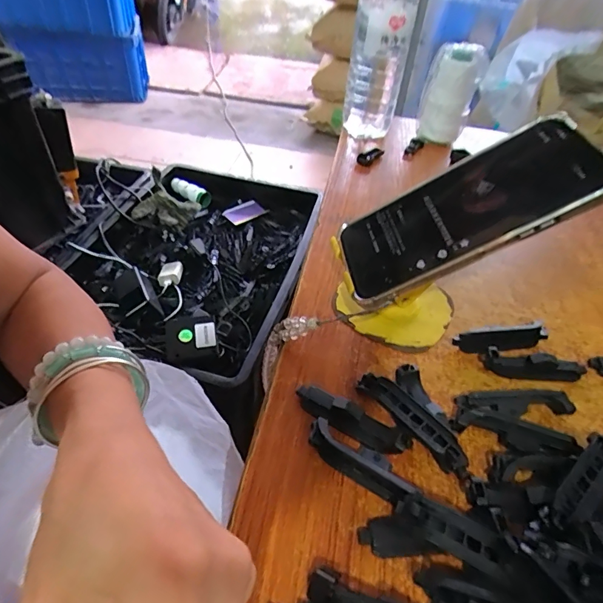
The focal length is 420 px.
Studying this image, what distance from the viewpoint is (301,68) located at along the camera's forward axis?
100.66 inches

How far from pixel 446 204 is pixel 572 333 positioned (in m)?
0.168

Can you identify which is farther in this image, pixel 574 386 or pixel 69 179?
pixel 69 179

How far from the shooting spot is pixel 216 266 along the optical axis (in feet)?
2.903

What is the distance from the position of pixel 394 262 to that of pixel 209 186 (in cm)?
86.5

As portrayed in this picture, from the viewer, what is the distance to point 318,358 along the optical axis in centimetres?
30.7

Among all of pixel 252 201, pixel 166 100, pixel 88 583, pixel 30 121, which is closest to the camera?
pixel 88 583

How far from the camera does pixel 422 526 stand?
0.677 ft

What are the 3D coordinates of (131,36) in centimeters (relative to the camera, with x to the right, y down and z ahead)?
(-81.9, -127.9, 203.5)

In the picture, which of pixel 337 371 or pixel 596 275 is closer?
pixel 337 371

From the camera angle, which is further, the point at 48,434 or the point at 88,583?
the point at 48,434

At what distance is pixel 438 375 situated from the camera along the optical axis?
304 millimetres

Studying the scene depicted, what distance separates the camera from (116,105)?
2.094 m

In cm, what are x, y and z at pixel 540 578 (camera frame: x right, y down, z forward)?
(11.0, 12.7, 19.4)

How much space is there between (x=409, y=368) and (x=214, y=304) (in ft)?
1.852

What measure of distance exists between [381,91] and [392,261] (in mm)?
352

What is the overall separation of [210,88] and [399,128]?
2.040 meters

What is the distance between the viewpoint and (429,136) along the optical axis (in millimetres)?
595

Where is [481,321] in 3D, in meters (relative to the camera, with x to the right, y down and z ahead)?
(0.150, 0.016, 0.351)

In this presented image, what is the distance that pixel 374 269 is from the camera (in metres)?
0.292

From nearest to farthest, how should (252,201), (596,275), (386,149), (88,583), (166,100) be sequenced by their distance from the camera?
(88,583) → (596,275) → (386,149) → (252,201) → (166,100)

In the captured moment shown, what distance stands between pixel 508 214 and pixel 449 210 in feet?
0.122

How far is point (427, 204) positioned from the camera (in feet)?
0.973
